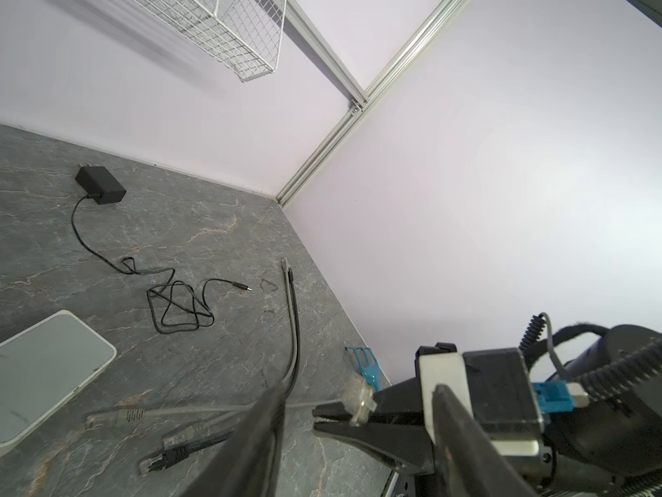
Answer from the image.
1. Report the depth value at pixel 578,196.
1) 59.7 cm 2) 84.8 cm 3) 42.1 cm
1)
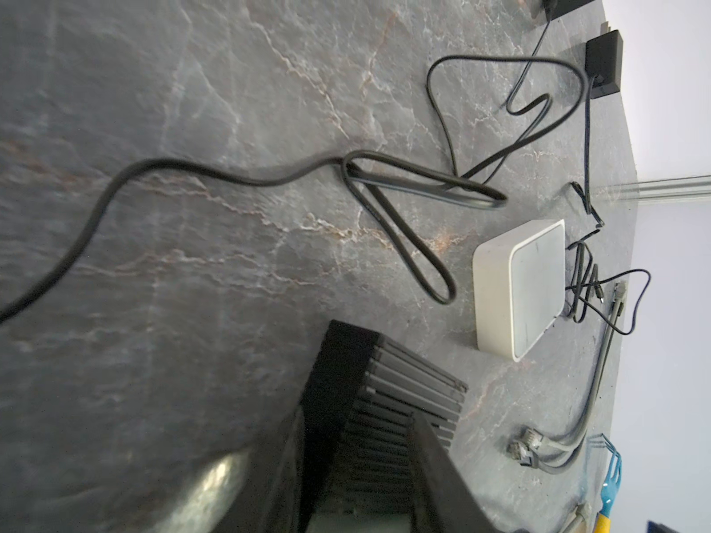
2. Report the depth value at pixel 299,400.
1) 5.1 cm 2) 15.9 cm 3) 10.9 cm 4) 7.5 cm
3)
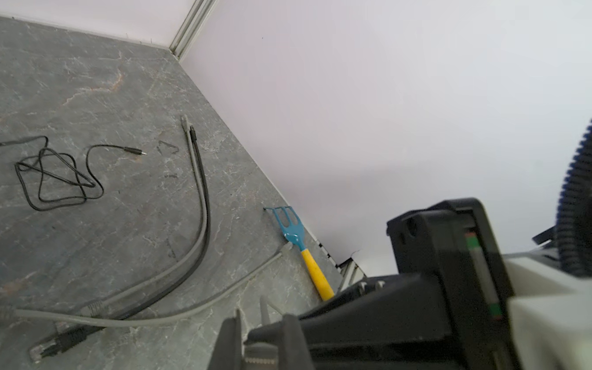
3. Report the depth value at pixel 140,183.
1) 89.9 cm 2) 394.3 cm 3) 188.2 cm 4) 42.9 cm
4)
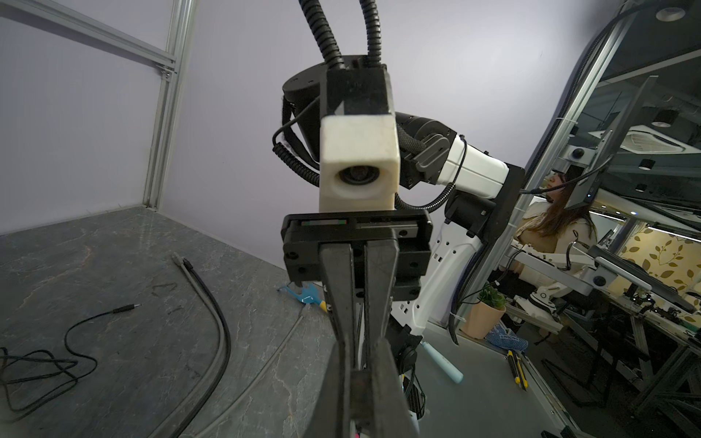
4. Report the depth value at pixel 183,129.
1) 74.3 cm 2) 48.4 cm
1)
